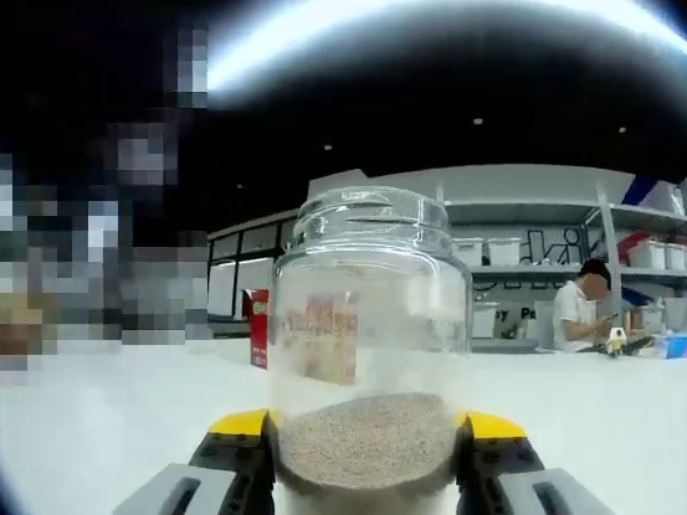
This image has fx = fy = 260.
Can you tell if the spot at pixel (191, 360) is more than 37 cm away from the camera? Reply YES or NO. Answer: YES
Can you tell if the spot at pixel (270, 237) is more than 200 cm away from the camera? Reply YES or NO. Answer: YES
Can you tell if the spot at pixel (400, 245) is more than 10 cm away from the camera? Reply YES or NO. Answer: NO
